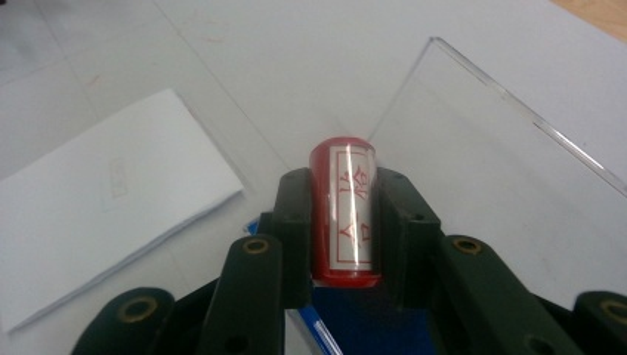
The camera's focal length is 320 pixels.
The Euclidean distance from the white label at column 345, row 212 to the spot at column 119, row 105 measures 233 mm.
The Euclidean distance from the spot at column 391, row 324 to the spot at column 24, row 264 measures 212 mm.
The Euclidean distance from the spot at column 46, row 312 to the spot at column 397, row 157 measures 230 mm.
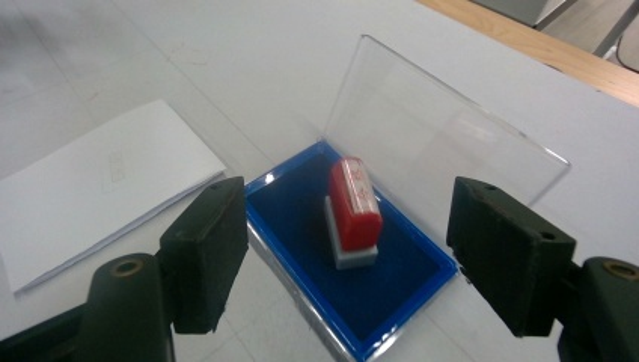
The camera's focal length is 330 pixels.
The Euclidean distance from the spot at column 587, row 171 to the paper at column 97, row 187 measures 380 mm.
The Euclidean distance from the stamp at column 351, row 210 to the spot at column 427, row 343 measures 92 mm.
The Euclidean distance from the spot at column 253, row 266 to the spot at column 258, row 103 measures 157 mm.
